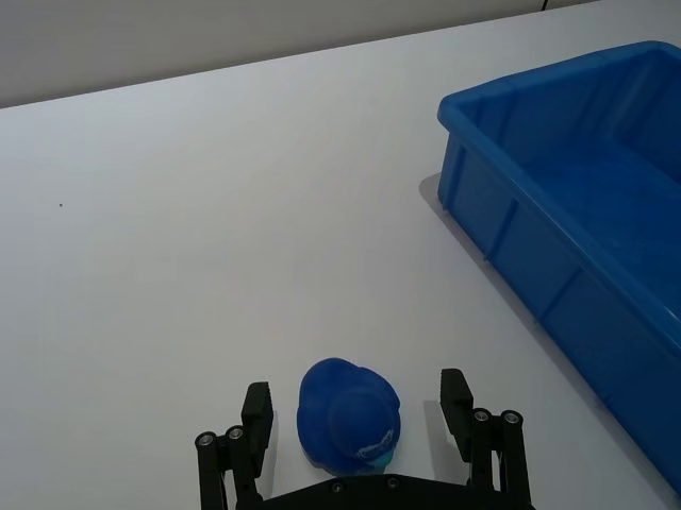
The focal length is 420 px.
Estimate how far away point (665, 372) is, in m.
0.16
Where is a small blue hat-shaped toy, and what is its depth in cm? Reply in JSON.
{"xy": [349, 418], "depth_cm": 16.4}
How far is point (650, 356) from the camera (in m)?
0.17
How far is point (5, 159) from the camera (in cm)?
30.4
